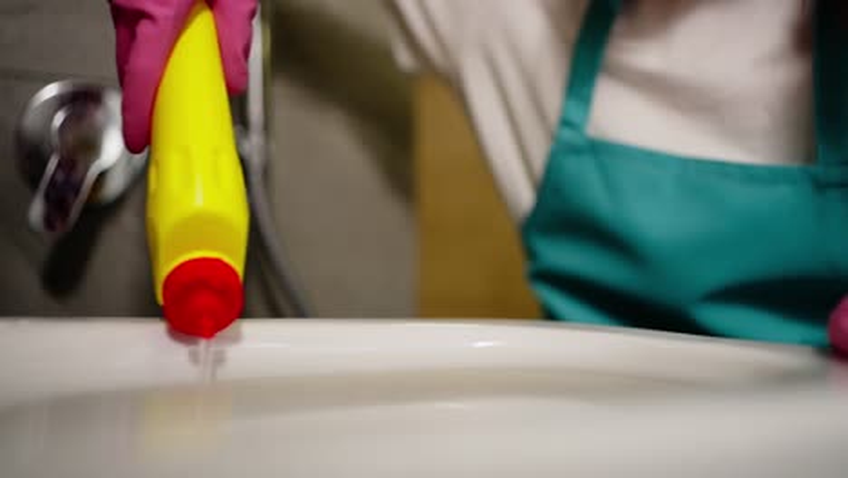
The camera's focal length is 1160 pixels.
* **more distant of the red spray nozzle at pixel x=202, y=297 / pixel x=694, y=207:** Pixel x=694, y=207.
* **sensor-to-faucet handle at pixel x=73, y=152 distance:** 90.0 cm.
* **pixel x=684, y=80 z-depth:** 89.9 cm.
